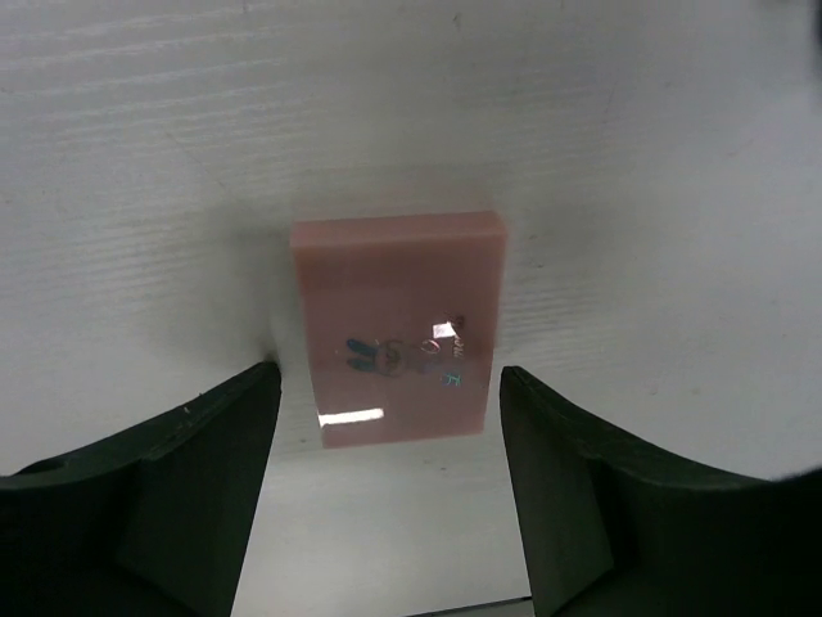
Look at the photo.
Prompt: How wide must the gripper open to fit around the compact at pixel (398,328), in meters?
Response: I'd say 0.049m.

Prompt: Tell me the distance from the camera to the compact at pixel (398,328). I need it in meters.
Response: Somewhere near 0.130m.

